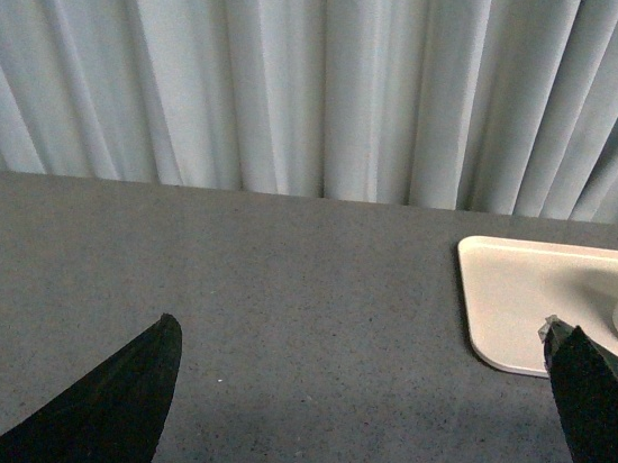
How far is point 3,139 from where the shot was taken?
732mm

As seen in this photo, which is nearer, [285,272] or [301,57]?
[285,272]

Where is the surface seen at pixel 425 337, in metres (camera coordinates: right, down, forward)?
(0.115, 0.105, 0.438)

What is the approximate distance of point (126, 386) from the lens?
7.7 cm

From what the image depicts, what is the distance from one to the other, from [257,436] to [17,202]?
0.575 m

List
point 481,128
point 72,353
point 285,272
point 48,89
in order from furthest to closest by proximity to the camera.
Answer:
point 48,89 > point 481,128 > point 285,272 > point 72,353

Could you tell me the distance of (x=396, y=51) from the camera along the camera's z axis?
59.1 centimetres

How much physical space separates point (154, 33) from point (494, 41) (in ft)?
1.428

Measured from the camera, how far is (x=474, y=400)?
1.217ft

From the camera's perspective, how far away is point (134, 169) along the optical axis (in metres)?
0.753

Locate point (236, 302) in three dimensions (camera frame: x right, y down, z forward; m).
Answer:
(-0.078, 0.077, 0.484)

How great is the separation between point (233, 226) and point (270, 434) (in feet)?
1.119

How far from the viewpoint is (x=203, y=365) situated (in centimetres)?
40.3

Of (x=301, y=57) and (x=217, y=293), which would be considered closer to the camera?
(x=217, y=293)

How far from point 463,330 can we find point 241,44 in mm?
447

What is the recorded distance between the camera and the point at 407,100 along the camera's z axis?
626mm

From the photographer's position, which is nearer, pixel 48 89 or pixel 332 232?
pixel 332 232

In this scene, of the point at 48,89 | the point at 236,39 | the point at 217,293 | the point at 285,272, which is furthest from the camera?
the point at 48,89

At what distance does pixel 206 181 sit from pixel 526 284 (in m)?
0.501

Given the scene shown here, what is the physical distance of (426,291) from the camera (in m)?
0.503

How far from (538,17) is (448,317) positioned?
0.362 metres

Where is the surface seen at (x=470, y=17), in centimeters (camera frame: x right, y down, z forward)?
(18.9, -25.1, 52.2)

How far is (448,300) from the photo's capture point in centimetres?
48.9
